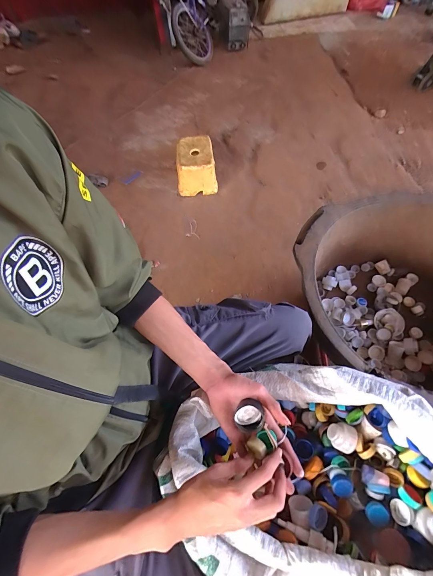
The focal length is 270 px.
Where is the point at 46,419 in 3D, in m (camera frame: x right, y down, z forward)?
(-0.154, 0.119, 0.245)

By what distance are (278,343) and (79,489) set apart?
1.339 ft

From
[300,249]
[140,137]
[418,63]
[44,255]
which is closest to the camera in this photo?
[44,255]

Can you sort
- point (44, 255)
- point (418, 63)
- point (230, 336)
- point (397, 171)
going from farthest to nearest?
1. point (418, 63)
2. point (397, 171)
3. point (230, 336)
4. point (44, 255)

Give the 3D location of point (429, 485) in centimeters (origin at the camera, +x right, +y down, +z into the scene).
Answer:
(32.5, 30.2, 41.3)

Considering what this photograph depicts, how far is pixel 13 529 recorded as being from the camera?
0.324m

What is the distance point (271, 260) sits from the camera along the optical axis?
1210 mm

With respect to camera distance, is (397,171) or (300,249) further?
(397,171)

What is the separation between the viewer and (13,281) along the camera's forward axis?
0.234 metres

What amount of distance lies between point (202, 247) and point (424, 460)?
3.481 ft

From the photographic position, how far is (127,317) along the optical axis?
468mm

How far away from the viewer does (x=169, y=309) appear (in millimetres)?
462

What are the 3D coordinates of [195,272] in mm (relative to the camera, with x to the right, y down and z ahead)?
(-101, -75, 1279)

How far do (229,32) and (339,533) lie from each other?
2947 millimetres

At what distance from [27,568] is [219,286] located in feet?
3.479

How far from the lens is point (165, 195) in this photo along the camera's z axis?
145.2 centimetres

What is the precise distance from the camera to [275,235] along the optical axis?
4.197ft

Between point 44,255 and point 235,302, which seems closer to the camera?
point 44,255

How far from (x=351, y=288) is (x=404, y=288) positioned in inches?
6.34

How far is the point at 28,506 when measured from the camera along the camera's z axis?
35.1 cm

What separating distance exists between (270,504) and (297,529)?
0.499 ft

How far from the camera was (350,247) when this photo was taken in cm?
83.6

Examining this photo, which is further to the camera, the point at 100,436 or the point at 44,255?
the point at 100,436
